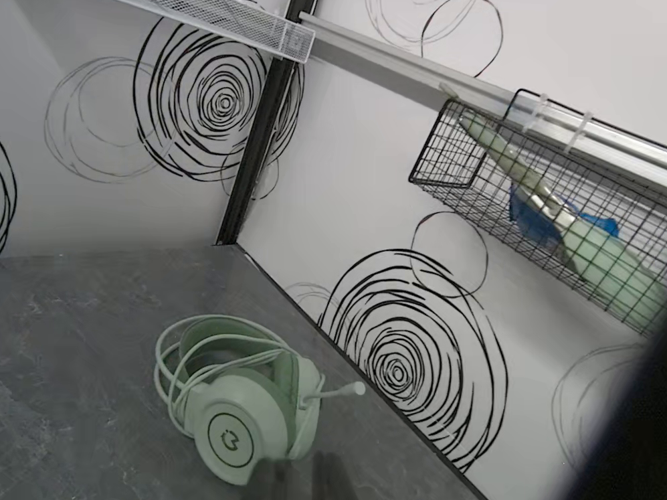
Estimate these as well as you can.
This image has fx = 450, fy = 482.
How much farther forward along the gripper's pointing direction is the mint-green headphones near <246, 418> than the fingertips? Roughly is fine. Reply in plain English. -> Projected onto the approach axis, the distance from the fingertips to the mint-green headphones near <246, 418> comes to 235 mm.
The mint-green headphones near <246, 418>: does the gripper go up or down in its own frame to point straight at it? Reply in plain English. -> In the tool frame, pointing straight at the mint-green headphones near <246, 418> requires the gripper to move down.
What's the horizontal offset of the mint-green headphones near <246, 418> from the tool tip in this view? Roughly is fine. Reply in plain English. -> For the fingers to line up with the mint-green headphones near <246, 418>, the hand should shift 43 mm to the left.
